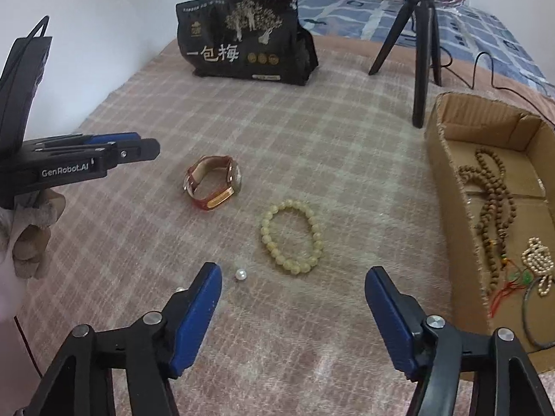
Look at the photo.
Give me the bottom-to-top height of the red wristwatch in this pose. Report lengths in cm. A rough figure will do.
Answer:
2 cm
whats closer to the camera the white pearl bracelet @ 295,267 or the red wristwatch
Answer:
the white pearl bracelet
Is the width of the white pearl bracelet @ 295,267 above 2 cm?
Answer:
yes
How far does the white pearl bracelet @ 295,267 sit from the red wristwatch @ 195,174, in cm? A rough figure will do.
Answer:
14 cm
